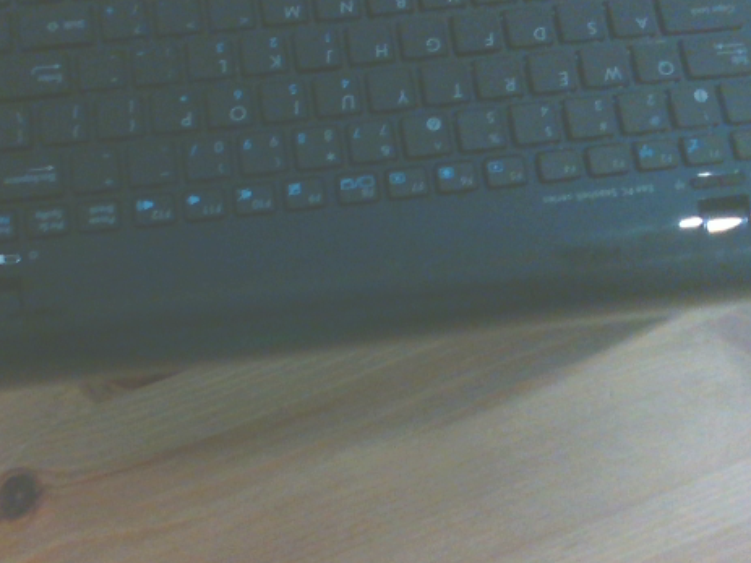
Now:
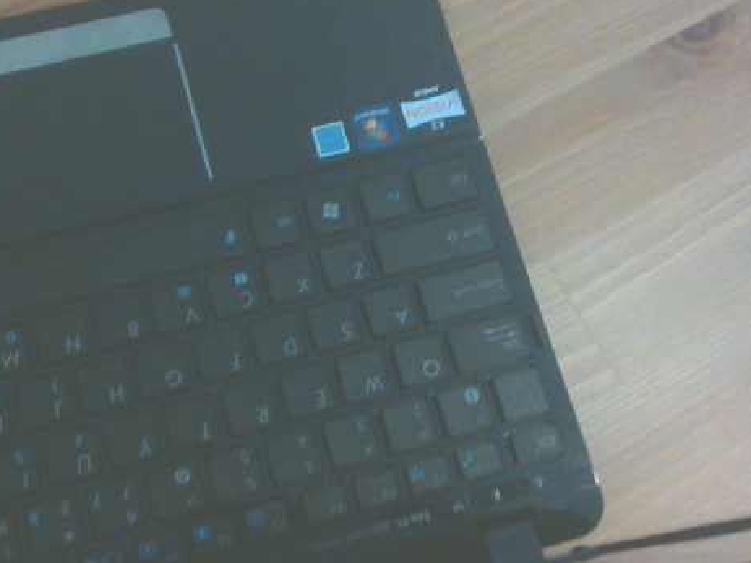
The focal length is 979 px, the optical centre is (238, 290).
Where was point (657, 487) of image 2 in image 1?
out of view
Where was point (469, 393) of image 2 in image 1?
[698, 93]
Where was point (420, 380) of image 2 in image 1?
[655, 77]
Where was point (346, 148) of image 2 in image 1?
out of view
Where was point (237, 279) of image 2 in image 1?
out of view
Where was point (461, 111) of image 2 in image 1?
out of view
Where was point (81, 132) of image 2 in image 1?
out of view
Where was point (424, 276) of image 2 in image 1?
out of view
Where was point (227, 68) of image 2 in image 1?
out of view
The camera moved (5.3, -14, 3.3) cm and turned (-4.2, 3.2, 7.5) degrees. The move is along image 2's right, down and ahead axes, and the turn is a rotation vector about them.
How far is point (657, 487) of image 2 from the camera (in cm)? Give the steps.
Same point in image 1: out of view, so can't triangulate
Depth ≈ 32.2 cm
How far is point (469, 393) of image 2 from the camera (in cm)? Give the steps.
Same point in image 1: (698, 93)
Lens distortion: small
With the camera's turn undone = (698, 93) rotated by (4.2, -3.2, -7.5) degrees = (607, -32)
Shift in y = -32 − 393 = -425 px
Pixels from centre = -32 − 290 = -322 px
Depth = (focal length × move down − pixels from centre × move ahead) / shift = (979 × (-14) − (-322) × 3.3) / (-425) = (-13706 − (-1062.6)) / (-425) = -12643.4 / (-425) = 29.7 cm
